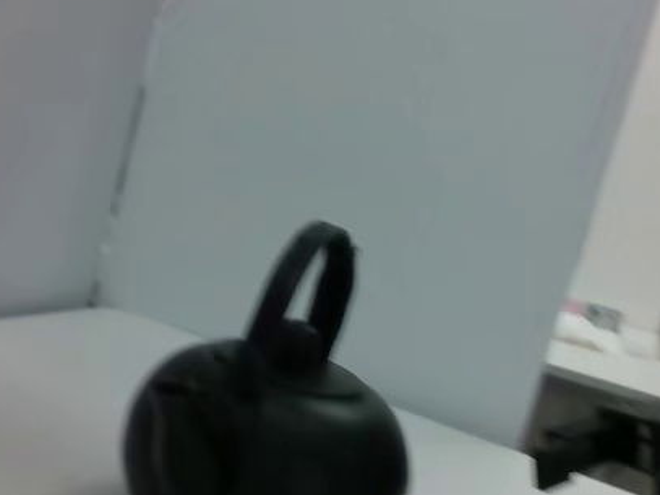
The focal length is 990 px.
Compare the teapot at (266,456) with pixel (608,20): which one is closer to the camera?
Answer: teapot at (266,456)
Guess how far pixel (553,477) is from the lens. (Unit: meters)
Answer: 0.445
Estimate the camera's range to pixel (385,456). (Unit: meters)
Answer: 0.430
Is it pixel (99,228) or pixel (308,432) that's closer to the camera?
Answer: pixel (308,432)
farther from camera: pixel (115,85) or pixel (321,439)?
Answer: pixel (115,85)
